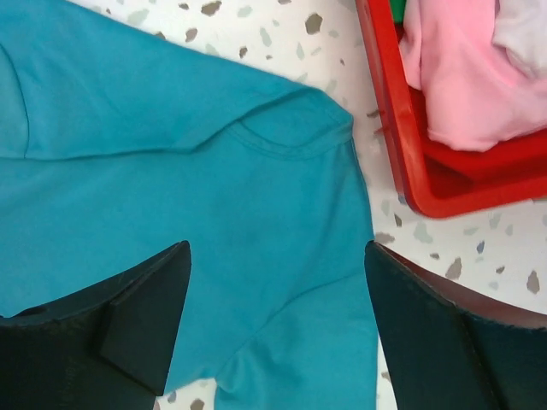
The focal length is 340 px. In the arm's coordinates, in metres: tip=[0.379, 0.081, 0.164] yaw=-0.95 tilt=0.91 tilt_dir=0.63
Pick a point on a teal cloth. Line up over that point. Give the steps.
Teal cloth: at (143, 143)
Where the gripper would land: (280, 235)
Gap right in the image ≈ -0.119 m
Gap up in the image ≈ 0.080 m
Image right, in the arm's axes = (cos(yaw), sin(yaw)) = (cos(-0.95), sin(-0.95)) = (0.582, -0.813)
Image up, in the arm's axes = (-sin(yaw), cos(yaw)) = (0.813, 0.582)
Move = gap right × image right + gap up × image up = -0.119 × (0.582, -0.813) + 0.080 × (0.813, 0.582) = (-0.004, 0.143) m
New position = tip + move = (0.379, 0.081) + (-0.004, 0.143) = (0.375, 0.224) m
Distance to move = √((-0.004)² + 0.143²) = 0.143 m
Lined up before moving (within 0.02 m)? 0.143 ≥ 0.02, so no
